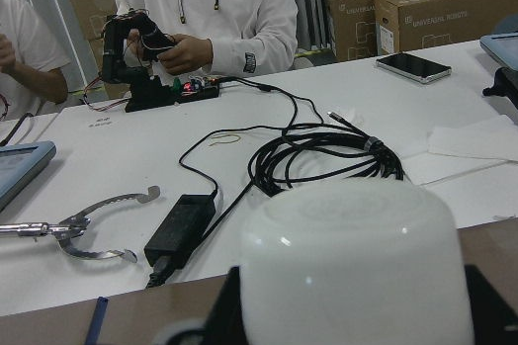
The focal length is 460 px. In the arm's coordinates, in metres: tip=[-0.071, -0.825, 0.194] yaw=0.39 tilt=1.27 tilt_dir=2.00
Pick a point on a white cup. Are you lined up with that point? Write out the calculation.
White cup: at (356, 279)
Going straight down, the gripper lands at: (352, 286)
Error right in the picture ~ 0.001 m
Error up in the picture ~ -0.044 m
Picture right, in the arm's axes = (cos(yaw), sin(yaw)) = (cos(0.39), sin(0.39)) = (0.925, 0.380)
Picture up, in the arm's axes = (-sin(yaw), cos(yaw)) = (-0.380, 0.925)
Move = error right * picture right + error up * picture up = 0.001 * (0.925, 0.380) + (-0.044) * (-0.380, 0.925) = (0.018, -0.040) m
New position = tip + move = (-0.071, -0.825) + (0.018, -0.040) = (-0.053, -0.865) m
Length of the move = sqrt(0.018**2 + (-0.040)**2) = 0.044 m
Lined up (within 0.02 m)? 0.044 >= 0.02, so no
